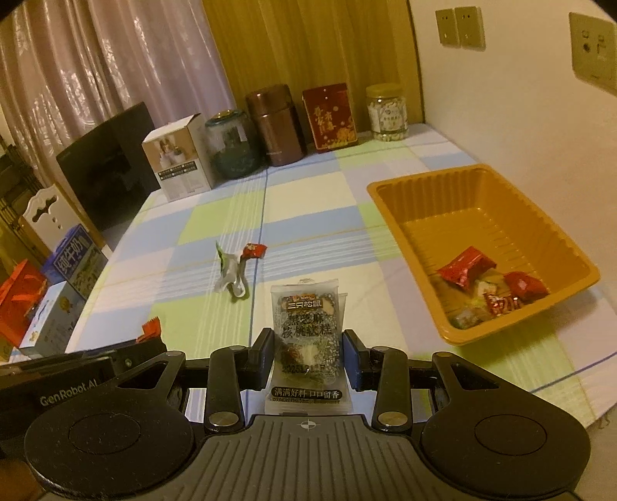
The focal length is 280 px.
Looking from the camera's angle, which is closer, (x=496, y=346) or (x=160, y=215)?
(x=496, y=346)

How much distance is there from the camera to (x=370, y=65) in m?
0.601

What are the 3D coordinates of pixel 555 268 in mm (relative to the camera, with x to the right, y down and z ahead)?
(300, 1, 253)

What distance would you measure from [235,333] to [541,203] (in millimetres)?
500

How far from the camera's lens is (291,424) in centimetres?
5.7

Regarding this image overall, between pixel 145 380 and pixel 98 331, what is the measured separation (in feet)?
1.519

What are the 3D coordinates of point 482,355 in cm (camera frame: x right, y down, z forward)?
(17.7, 8.8, 24.3)

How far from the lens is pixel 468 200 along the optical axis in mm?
399

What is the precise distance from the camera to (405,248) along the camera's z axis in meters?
0.290

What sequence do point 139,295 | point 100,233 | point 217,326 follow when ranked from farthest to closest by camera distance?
point 100,233 → point 139,295 → point 217,326

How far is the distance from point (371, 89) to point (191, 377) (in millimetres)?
719

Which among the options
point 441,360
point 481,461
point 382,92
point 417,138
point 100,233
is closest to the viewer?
point 481,461

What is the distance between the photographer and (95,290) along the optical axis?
1.611ft

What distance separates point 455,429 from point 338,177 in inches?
22.20

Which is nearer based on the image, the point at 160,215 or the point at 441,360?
the point at 441,360

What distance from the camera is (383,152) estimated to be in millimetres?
613

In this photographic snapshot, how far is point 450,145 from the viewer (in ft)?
1.912

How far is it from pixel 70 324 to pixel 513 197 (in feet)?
3.769

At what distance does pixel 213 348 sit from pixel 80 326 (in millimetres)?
327

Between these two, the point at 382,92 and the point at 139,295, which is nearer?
the point at 139,295

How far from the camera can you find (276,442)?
0.051 metres

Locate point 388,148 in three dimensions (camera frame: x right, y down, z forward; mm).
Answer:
(194, -283, 625)

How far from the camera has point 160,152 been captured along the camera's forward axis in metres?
0.593
